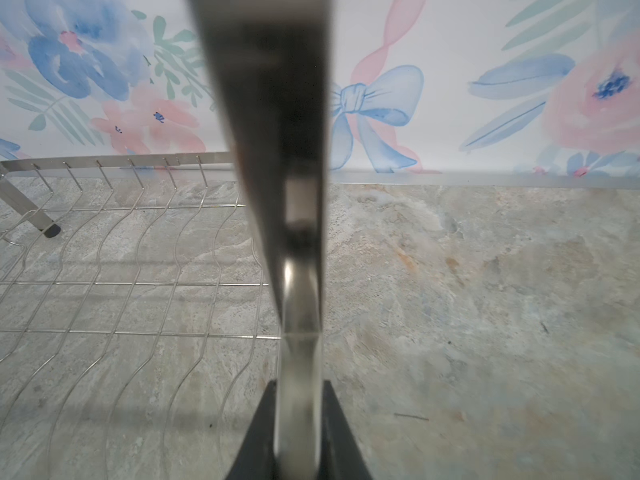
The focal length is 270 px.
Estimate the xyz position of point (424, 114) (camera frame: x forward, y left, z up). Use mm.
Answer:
(318, -117, 134)

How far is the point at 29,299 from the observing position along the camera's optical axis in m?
0.24

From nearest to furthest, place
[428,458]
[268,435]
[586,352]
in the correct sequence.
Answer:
[268,435] → [428,458] → [586,352]

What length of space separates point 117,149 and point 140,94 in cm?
10.1

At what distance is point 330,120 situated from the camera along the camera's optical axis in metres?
0.32

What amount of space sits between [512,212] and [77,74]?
510 mm

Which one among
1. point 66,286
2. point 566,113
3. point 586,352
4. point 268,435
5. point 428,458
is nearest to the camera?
point 268,435

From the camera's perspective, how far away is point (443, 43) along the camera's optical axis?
0.27 m

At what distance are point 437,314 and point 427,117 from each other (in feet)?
0.68

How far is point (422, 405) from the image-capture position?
0.20 meters

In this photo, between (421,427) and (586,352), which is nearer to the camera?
(421,427)

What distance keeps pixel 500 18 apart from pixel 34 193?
561mm

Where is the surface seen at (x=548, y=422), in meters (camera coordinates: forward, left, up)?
(0.198, -0.155, -0.117)

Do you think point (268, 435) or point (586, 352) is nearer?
point (268, 435)

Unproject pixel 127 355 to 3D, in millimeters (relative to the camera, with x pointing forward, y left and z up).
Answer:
(217, 164, -92)

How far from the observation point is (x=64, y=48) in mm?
271

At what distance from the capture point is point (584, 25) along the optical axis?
257 mm

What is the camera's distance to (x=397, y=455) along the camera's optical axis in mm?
185

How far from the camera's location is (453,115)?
12.48 inches

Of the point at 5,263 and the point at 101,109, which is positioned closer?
the point at 5,263

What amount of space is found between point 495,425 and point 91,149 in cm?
53.5

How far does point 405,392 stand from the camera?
206 millimetres

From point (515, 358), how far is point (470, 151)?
0.23m
